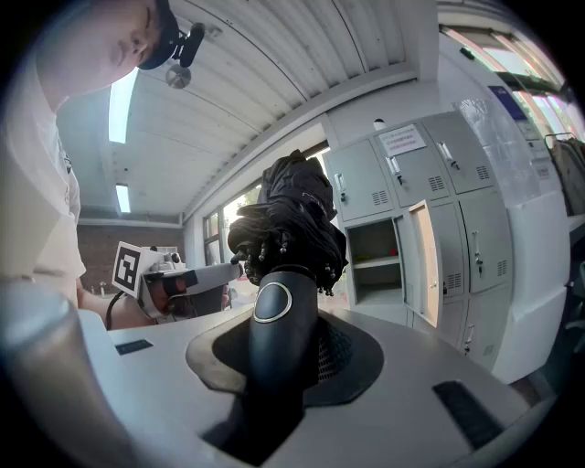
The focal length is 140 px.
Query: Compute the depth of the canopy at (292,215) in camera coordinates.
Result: The canopy at (292,215) sits about 11.0 cm away.
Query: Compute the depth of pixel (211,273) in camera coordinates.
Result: Pixel (211,273) sits about 15.8 cm away.
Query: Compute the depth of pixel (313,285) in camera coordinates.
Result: Pixel (313,285) sits about 9.6 cm away.
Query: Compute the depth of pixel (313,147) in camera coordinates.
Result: Pixel (313,147) sits about 165.6 cm away.
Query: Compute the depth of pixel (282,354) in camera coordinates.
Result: Pixel (282,354) sits about 6.2 cm away.
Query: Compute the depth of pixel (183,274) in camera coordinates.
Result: Pixel (183,274) sits about 14.0 cm away.
